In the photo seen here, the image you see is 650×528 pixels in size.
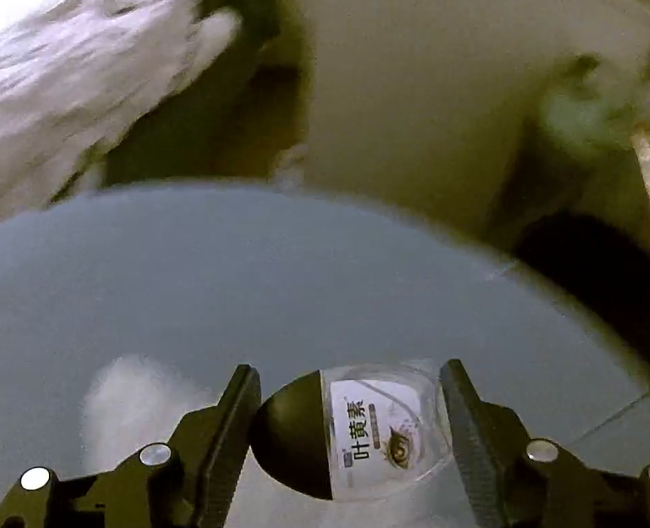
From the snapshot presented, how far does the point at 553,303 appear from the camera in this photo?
0.778 ft

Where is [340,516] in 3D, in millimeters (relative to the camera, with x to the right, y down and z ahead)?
(5, 99, 146)

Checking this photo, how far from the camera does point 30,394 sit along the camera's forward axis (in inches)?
6.29

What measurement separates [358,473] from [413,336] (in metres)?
0.12

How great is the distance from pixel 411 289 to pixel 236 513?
148mm

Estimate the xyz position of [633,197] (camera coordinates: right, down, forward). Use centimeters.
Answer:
(43.2, -9.6, 47.9)

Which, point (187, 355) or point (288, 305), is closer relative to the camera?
point (187, 355)

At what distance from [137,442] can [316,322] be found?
10.4 cm

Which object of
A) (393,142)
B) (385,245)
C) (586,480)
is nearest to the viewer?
(586,480)

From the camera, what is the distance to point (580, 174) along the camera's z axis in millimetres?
466

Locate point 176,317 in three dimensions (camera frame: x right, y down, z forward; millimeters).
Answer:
(-75, 26, 203)

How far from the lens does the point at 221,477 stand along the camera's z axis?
8.4 cm

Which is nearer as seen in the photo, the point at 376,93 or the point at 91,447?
the point at 91,447

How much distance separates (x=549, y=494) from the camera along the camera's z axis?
0.06 meters

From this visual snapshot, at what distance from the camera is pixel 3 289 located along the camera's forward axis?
194 mm

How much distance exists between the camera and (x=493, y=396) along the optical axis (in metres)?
0.19

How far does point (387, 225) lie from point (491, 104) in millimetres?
466

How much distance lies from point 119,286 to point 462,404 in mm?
185

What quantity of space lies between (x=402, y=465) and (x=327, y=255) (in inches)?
6.06

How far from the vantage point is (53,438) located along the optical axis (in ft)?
0.49

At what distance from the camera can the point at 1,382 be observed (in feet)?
0.52

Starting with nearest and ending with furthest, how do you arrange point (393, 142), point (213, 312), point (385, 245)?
1. point (213, 312)
2. point (385, 245)
3. point (393, 142)
